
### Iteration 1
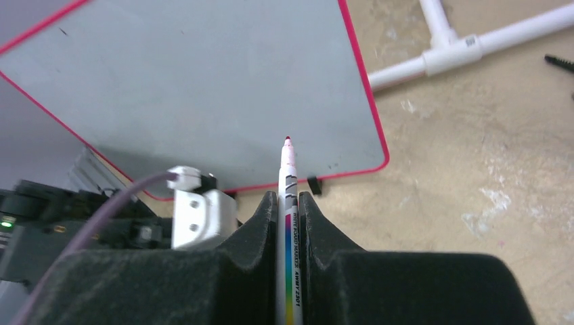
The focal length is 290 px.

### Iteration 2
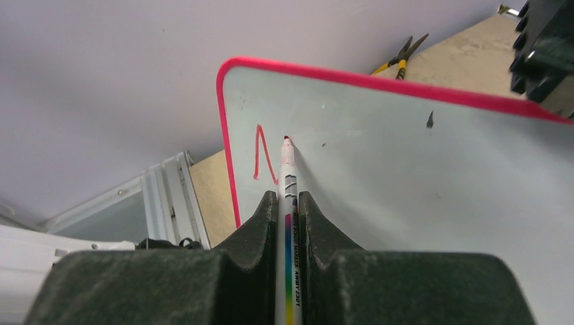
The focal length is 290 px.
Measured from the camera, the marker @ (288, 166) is 16.5 cm away.
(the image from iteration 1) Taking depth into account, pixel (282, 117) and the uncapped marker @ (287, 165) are 18.2 cm apart.
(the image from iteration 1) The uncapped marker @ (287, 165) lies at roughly 16.4 cm from the camera.
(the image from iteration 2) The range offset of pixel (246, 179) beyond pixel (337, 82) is 8.3 cm.
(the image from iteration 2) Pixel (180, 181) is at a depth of 52.7 cm.
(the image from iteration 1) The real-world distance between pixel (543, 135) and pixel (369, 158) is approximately 19.8 cm.
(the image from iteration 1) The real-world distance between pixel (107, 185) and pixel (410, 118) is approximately 63.0 cm.
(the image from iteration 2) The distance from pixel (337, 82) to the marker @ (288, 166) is 5.2 cm.
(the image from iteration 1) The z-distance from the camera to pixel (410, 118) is 40.5 cm.
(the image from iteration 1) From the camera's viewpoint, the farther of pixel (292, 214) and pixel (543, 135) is pixel (543, 135).
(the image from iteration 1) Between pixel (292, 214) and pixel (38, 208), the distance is 25.9 cm.
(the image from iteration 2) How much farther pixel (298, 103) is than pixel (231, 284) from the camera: 12.9 cm.
